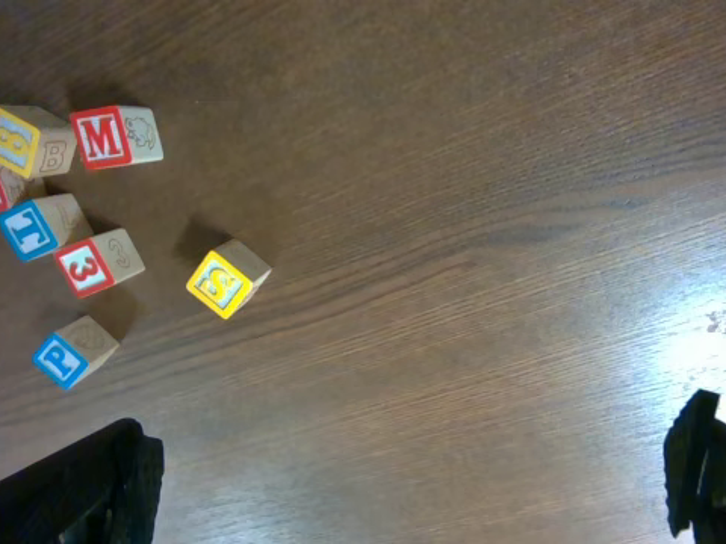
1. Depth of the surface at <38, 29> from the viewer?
29 centimetres
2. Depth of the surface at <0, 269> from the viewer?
35 centimetres
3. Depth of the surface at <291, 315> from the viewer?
32 centimetres
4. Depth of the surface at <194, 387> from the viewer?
35 centimetres
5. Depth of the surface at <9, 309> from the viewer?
36 centimetres
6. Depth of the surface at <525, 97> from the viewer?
25 centimetres
